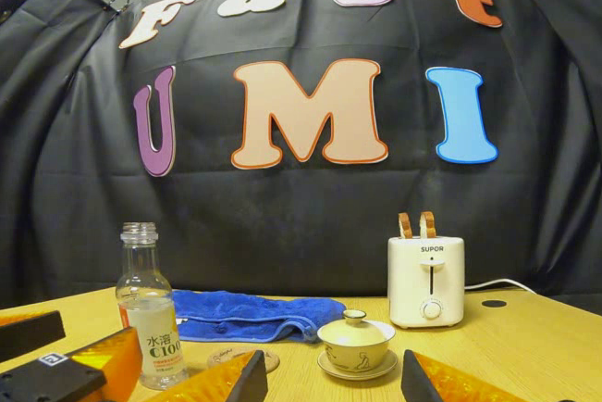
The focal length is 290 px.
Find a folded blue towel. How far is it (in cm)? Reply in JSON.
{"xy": [246, 319], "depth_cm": 44.2}
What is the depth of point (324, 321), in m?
0.438
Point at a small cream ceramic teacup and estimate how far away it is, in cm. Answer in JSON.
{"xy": [355, 342], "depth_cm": 29.0}
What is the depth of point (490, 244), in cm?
66.7
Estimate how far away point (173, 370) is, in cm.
23.9
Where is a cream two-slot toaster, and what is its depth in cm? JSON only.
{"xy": [426, 282], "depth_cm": 45.6}
